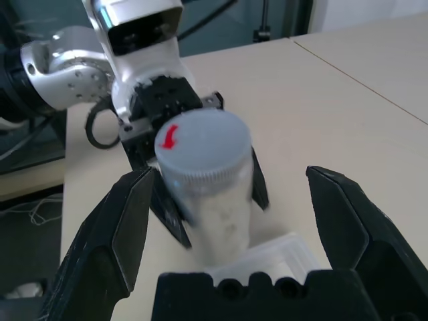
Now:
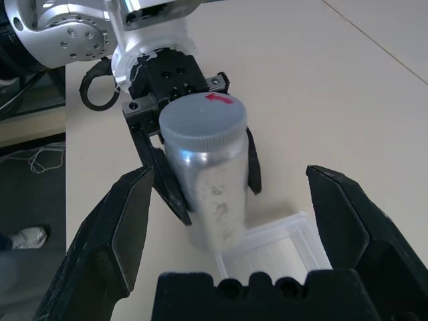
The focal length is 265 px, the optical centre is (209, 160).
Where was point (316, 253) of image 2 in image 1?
hidden
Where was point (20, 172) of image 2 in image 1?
[20, 226]
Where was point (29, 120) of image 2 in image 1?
[32, 173]
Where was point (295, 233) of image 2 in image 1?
[290, 252]
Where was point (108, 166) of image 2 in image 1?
hidden
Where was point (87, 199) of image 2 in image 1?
hidden
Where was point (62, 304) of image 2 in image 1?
on the gripper
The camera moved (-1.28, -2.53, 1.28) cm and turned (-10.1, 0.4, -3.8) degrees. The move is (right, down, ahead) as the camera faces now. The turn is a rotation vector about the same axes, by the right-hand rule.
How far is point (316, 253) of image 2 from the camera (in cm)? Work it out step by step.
Same point in image 1: hidden, so can't triangulate
Estimated depth ~ 27.4 cm
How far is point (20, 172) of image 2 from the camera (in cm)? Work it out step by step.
Same point in image 1: (20, 226)
Lens distortion: small
Without the rotation = (20, 226) rotated by (10.1, -0.4, 3.8) degrees = (19, 166)
Shift in y = 166 - 172 = -6 px, too small to triangulate
Estimated depth ~ 108.3 cm
